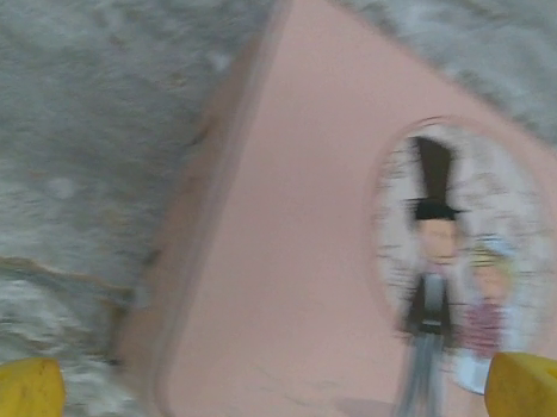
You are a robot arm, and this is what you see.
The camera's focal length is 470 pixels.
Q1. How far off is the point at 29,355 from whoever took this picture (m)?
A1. 0.193 meters from the camera.

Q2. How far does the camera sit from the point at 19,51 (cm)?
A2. Its depth is about 21.4 centimeters.

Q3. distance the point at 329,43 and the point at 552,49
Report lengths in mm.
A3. I get 355 millimeters.

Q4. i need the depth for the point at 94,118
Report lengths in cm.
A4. Roughly 22.5 centimeters.

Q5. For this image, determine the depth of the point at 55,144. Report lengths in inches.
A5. Approximately 8.4 inches.

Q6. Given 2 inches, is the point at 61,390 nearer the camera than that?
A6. no

